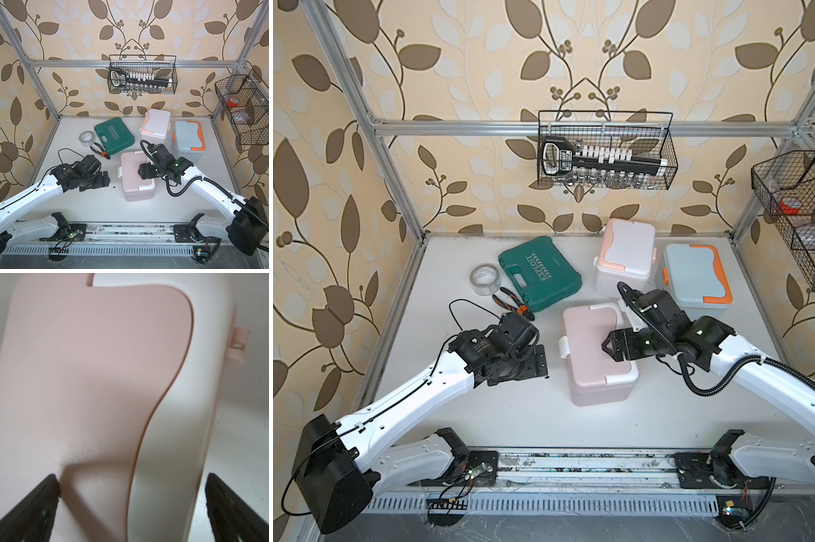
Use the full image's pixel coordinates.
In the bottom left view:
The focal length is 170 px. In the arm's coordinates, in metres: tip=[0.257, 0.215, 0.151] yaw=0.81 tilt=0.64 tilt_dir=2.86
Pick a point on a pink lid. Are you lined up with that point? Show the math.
Pink lid: pixel (87, 358)
Spot straight below the gripper: (129, 485)
Offset right in the picture ≈ -0.020 m
Offset up in the picture ≈ 0.066 m
Picture right, in the arm's axes = (cos(yaw), sin(yaw)) = (cos(0.81), sin(0.81)) = (0.689, 0.724)
Picture up, in the arm's axes = (-sin(yaw), cos(yaw)) = (-0.724, 0.689)
Move = offset right × picture right + offset up × picture up = -0.020 × (0.689, 0.724) + 0.066 × (-0.724, 0.689) = (-0.062, 0.031) m
New position = tip + move = (0.257, 0.215) + (-0.062, 0.031) = (0.195, 0.246) m
Distance to move = √((-0.062)² + 0.031²) = 0.069 m
Lined up (within 0.02 m)? 0.069 ≥ 0.02, so no
